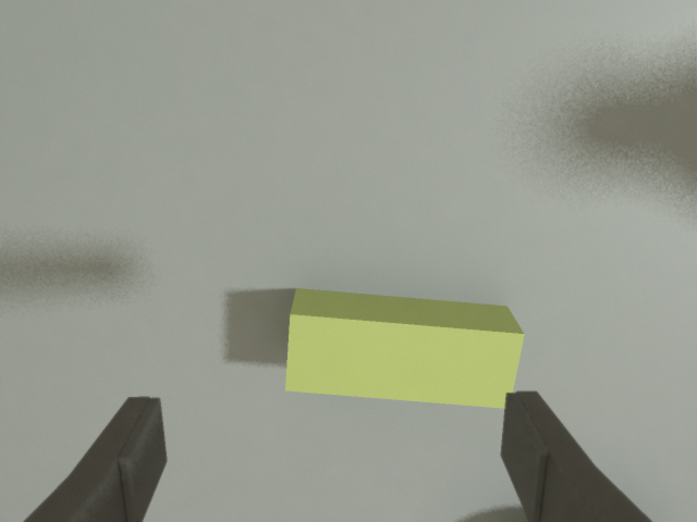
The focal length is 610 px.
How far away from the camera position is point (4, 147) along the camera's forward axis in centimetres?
20.4

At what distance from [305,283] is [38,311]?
0.321ft

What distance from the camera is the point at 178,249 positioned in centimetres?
21.5

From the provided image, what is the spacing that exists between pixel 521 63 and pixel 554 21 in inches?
0.61

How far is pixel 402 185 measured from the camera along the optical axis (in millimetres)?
207

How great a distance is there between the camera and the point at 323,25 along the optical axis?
0.628 ft

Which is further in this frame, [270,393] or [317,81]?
[270,393]

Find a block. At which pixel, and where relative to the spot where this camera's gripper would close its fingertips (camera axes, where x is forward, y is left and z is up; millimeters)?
[402,348], offset (83, -20, 3)

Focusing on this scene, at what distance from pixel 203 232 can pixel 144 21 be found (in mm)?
70

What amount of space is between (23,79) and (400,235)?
0.133 m

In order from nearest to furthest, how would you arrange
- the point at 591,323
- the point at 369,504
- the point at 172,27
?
1. the point at 172,27
2. the point at 591,323
3. the point at 369,504

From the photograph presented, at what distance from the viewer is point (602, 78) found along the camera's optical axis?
19.6 centimetres

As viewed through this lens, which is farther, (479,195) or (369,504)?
(369,504)

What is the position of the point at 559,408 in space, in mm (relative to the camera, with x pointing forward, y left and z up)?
(235, -81, -56)

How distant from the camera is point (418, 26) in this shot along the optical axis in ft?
0.628

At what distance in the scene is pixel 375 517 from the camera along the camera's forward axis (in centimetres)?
25.2

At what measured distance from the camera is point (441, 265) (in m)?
0.217

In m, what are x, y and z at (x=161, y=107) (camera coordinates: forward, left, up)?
(0.200, 0.061, 0.050)
